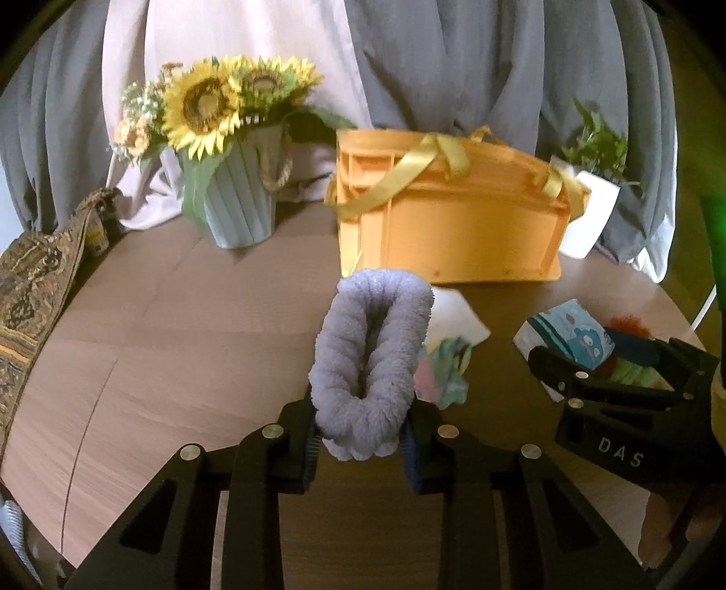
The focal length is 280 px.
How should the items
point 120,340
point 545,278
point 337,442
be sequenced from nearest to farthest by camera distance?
point 337,442, point 120,340, point 545,278

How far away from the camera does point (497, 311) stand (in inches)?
10.48

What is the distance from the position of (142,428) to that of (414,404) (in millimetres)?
215

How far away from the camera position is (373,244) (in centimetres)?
25.9

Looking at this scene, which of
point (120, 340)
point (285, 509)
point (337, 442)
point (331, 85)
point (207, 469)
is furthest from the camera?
point (331, 85)

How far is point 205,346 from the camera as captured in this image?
0.750 feet

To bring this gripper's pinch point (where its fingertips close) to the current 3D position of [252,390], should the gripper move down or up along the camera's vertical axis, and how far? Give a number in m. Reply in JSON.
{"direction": "down", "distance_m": 0.028}

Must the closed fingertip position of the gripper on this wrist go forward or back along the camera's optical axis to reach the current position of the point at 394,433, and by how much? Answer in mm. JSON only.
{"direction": "back", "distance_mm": 45}

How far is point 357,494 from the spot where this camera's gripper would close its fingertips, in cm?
8.0

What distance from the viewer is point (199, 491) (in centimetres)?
5.2

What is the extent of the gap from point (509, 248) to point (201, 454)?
1.056 ft

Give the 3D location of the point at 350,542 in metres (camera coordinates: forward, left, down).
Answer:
(0.120, 0.006, 0.136)

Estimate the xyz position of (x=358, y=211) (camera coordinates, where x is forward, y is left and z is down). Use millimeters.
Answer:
(238, 1, -86)

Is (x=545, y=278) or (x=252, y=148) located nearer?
(x=252, y=148)

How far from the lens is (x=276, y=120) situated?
0.894 feet

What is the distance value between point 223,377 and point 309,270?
0.528 feet

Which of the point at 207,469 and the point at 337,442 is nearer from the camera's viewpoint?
the point at 207,469

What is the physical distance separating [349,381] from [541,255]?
1.027 feet

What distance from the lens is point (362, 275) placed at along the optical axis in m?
0.120

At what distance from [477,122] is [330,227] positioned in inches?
13.16

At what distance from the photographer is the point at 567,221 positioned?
240 millimetres

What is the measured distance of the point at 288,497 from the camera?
14.0 centimetres

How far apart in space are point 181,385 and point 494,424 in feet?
0.826

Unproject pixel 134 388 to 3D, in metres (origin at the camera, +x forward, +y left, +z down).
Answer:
(0.185, 0.205, 0.073)

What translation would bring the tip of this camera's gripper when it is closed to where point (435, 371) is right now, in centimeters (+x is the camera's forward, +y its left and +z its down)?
(4.3, -5.0, 0.6)

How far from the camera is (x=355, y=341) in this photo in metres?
0.106

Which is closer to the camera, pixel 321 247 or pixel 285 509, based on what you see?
pixel 285 509
